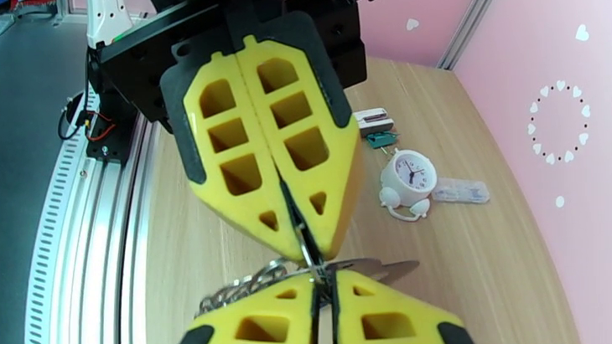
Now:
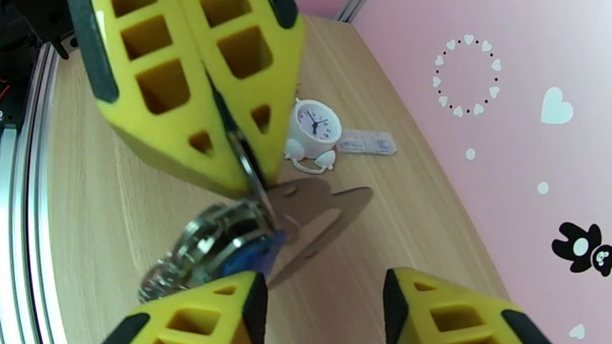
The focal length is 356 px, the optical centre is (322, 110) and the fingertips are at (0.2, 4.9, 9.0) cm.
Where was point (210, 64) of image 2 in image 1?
[278, 158]
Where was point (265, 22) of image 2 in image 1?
[323, 123]
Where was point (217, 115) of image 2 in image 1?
[282, 200]
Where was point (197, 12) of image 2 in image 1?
[268, 116]
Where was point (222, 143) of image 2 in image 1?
[286, 221]
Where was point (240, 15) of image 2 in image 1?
[302, 117]
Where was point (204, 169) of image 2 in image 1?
[270, 240]
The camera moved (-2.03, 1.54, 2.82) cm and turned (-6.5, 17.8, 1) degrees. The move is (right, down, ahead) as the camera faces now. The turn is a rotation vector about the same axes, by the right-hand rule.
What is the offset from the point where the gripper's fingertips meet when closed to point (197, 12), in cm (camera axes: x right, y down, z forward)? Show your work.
In image 1: (268, 116)
Lens distortion: too large to triangulate
Depth by eye ≈ 7.4 cm
Right of the camera ≈ -2.8 cm
Down from the camera ≈ -2.2 cm
Offset = (right, down, depth) − fingertips = (-2.8, -2.2, 7.4) − (0.2, 4.9, 9.0) = (-3.0, -7.1, -1.6) cm
If I closed now, would that point be between the fingertips? no
